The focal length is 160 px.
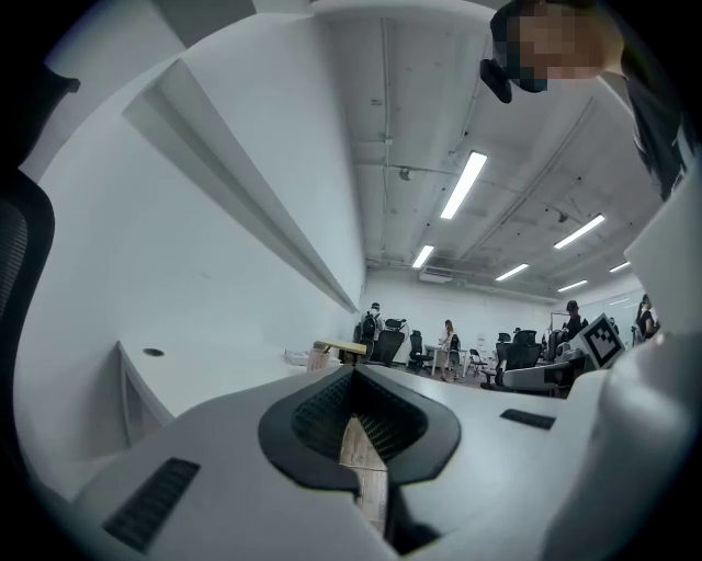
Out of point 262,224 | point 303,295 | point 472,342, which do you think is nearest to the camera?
point 262,224

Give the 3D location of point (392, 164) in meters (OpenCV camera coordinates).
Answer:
(0.573, -1.639, 2.032)

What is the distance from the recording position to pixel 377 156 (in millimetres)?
1972

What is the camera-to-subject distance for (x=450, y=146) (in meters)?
1.679

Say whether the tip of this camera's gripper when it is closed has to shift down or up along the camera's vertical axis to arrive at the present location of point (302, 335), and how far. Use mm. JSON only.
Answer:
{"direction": "down", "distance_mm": 514}

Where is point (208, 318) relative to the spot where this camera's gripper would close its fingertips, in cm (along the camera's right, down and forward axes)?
(-63.2, 11.3, 47.4)

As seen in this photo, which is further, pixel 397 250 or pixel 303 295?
pixel 397 250

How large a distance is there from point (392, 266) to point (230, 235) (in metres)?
5.214

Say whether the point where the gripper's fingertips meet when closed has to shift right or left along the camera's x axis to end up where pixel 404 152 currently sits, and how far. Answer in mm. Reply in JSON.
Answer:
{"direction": "right", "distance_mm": 741}

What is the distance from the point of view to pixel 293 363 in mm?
714

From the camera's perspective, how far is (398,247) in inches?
182.86

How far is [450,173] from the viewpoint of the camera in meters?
1.968

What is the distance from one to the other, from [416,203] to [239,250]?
3.251 meters

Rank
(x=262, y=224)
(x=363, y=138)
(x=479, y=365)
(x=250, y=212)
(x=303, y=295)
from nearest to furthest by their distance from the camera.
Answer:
(x=250, y=212) < (x=262, y=224) < (x=303, y=295) < (x=363, y=138) < (x=479, y=365)

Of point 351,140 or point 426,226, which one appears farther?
point 426,226

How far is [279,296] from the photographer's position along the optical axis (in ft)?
3.746

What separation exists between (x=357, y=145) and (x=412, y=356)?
5106 mm

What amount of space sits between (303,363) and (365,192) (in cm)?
296.7

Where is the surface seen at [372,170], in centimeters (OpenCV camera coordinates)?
(33.1, -176.1, 234.9)

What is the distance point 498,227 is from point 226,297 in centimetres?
483.7

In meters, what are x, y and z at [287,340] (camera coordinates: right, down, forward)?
(-0.544, 0.514, 1.318)

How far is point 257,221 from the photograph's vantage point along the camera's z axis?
827 mm

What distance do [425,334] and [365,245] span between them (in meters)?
3.386

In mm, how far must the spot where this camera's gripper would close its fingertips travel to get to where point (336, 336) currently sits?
3181

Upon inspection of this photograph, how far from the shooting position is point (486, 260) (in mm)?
4505

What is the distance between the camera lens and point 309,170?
98.5cm

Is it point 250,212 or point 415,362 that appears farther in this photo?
point 415,362
